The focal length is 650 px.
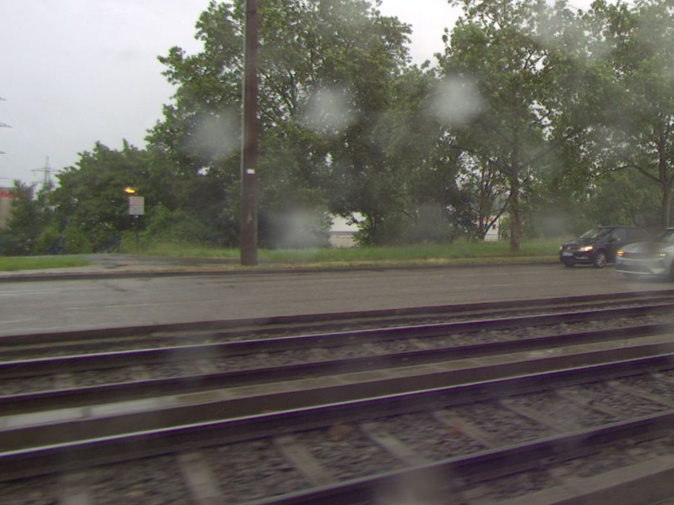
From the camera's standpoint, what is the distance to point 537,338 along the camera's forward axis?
313 inches

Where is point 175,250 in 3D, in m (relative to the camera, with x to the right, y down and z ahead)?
(-6.88, -0.12, 30.47)

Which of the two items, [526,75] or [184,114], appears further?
[184,114]

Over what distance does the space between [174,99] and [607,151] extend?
24118mm

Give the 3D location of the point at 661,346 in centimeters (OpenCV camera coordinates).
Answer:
(400, 114, 757)

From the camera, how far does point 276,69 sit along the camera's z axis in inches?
1534

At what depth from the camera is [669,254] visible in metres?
16.0

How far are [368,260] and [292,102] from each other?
1900 centimetres

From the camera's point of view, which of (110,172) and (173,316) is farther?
(110,172)

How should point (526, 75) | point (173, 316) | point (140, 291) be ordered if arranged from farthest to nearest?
1. point (526, 75)
2. point (140, 291)
3. point (173, 316)

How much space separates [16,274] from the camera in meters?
17.5

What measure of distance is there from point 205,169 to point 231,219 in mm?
2985

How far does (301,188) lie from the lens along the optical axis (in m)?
34.2

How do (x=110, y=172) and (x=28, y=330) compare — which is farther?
(x=110, y=172)

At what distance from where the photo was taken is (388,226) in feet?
160

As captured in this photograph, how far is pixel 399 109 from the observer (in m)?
30.2

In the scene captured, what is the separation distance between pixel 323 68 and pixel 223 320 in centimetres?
3034

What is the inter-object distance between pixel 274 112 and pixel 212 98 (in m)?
3.46

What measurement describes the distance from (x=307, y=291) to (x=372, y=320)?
3.90m

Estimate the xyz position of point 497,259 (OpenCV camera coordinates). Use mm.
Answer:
(5791, 258, 22951)

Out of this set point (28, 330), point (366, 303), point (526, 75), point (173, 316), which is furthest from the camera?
point (526, 75)

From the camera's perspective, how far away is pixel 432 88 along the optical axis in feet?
97.1

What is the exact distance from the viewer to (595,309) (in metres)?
10.4
